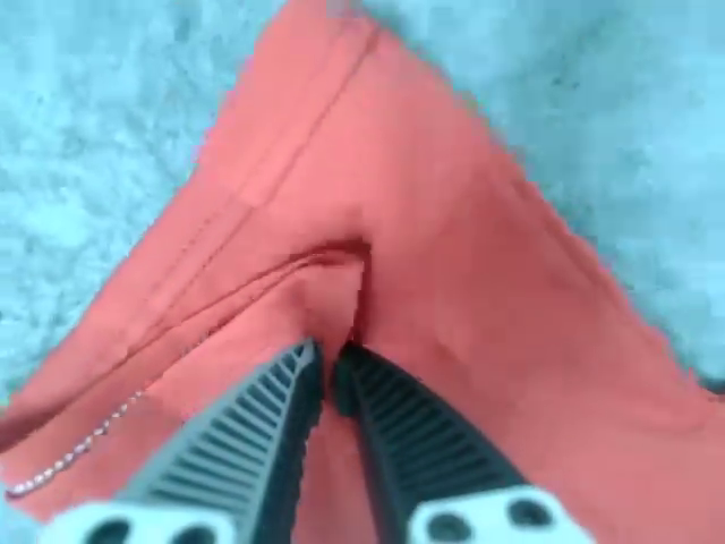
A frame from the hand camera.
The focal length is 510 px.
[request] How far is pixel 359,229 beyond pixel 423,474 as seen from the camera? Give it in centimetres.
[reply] 5.5
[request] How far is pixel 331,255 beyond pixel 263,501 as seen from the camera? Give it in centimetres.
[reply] 6.0
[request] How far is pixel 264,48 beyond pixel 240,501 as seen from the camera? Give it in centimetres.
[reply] 5.5
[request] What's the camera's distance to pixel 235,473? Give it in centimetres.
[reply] 8.6
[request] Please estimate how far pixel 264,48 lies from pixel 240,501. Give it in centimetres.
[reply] 10.9
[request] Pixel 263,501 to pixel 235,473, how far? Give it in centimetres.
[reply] 0.7
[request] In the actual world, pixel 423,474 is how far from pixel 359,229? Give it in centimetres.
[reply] 7.2
